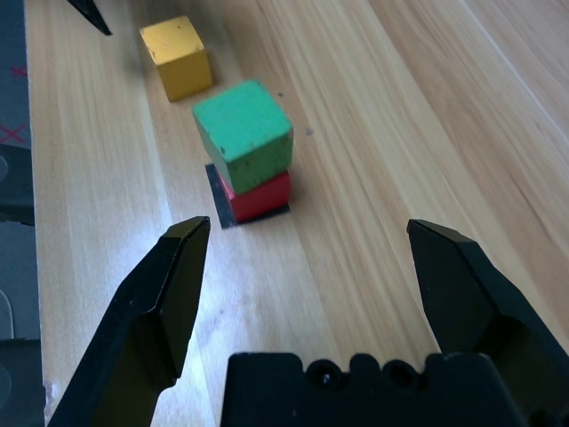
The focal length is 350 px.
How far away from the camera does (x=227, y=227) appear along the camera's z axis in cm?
24.2

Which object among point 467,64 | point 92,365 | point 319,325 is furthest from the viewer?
point 467,64

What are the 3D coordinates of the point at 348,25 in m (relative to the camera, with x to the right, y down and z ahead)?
(0.064, -0.175, 0.328)

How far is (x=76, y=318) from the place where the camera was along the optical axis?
0.711ft

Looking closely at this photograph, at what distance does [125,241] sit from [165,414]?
11.0 cm

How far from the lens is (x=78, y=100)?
0.948ft

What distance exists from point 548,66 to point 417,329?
26.7 cm

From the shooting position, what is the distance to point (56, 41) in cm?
31.7

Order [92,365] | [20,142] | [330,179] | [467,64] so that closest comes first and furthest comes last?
[92,365] < [330,179] < [467,64] < [20,142]

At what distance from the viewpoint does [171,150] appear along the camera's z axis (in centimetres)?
26.8

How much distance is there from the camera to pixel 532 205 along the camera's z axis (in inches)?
9.88

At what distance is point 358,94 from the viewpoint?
0.959ft

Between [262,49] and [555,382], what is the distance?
31.2 centimetres

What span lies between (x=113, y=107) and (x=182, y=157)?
3.14 inches

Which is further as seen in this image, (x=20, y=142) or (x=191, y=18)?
(x=20, y=142)

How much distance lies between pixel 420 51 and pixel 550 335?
30.4 centimetres

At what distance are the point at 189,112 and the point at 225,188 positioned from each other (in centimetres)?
10.2

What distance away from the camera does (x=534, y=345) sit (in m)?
0.072

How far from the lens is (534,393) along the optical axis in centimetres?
7.1

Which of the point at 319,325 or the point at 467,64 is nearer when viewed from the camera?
the point at 319,325

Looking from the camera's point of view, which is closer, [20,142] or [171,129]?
[171,129]

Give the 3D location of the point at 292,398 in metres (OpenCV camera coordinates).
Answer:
(0.002, 0.029, 0.055)

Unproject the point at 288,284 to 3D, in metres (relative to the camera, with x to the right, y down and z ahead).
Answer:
(0.005, 0.046, 0.227)
